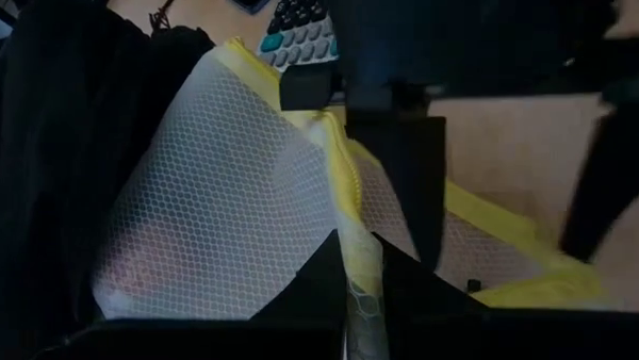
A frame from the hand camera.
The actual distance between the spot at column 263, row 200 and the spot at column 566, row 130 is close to 0.178 metres.
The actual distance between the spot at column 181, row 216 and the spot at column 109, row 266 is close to 0.045 metres.
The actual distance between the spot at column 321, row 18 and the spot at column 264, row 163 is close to 0.165 metres.
